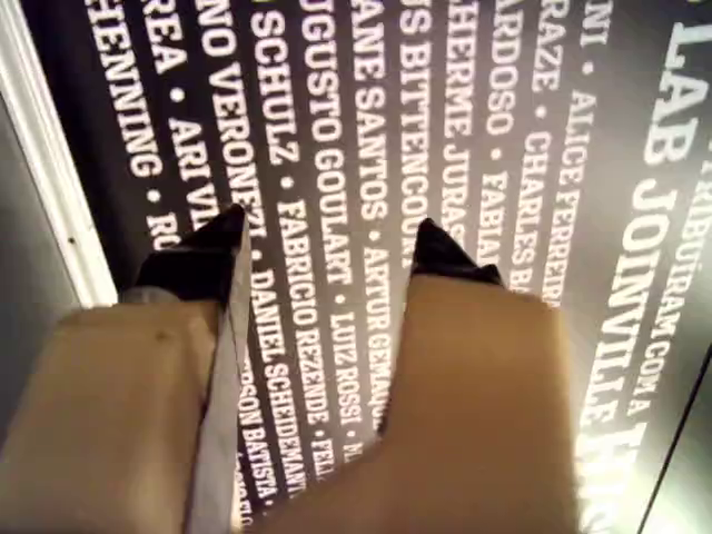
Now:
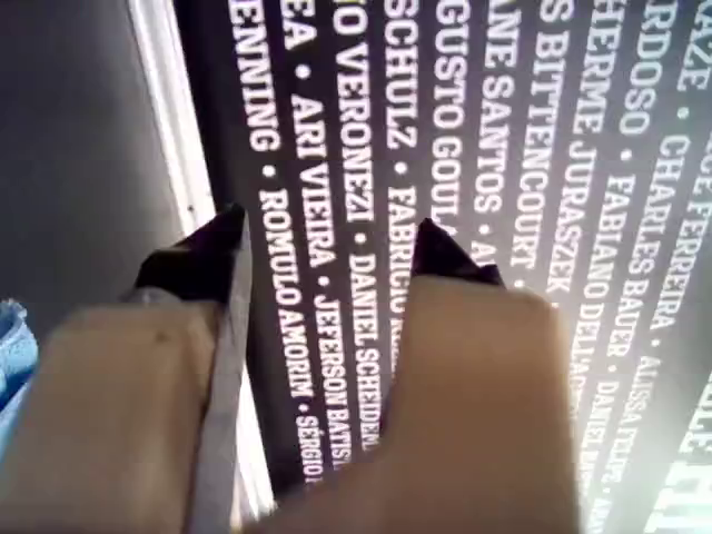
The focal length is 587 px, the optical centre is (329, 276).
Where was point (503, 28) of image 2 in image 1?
[368, 42]
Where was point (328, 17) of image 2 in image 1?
[197, 40]
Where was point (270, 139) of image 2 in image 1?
[152, 164]
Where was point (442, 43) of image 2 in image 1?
[311, 59]
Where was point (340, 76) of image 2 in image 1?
[216, 97]
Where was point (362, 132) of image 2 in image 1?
[244, 151]
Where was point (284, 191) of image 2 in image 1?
[172, 215]
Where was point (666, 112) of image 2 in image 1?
[526, 112]
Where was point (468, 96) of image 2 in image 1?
[343, 108]
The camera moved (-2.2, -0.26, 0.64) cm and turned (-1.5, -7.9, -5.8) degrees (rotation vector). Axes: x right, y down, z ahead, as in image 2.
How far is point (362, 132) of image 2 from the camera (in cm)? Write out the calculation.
In image 1: (244, 151)
Lens distortion: small
Without the rotation = (244, 151) rotated by (1.5, 7.9, 5.8) degrees = (339, 132)
Shift in x = 339 − 362 = -23 px
Pixels from centre = 339 − 329 = 10 px
Depth = (focal length × move right − pixels from centre × move ahead) / shift = (587 × (-2.2) − 10 × 0.64) / (-23) = (-1291.4 − 6.4) / (-23) = -1297.8 / (-23) = 56.4 cm
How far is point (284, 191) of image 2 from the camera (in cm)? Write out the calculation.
In image 1: (172, 215)
Lens distortion: small
Without the rotation = (172, 215) rotated by (1.5, 7.9, 5.8) degrees = (263, 190)
Shift in x = 263 − 284 = -21 px
Pixels from centre = 263 − 329 = -66 px
Depth = (focal length × move right − pixels from centre × move ahead) / shift = (587 × (-2.2) − (-66) × 0.64) / (-21) = (-1291.4 − (-42.24)) / (-21) = -1249.16 / (-21) = 59.5 cm
